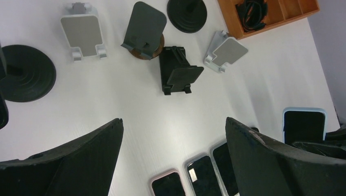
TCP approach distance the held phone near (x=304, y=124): 0.110 meters
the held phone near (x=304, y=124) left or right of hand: Right
